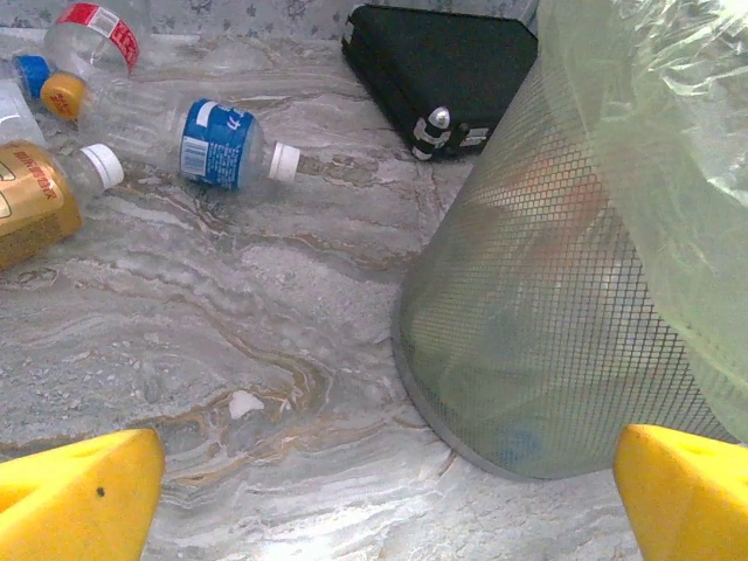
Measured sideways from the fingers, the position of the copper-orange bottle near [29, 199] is twenty-one centimetres left.
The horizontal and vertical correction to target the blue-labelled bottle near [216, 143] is thirteen centimetres left and two centimetres up.
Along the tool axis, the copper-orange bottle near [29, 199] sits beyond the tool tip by nineteen centimetres.
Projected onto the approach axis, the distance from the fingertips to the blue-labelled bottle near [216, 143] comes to twenty-nine centimetres.
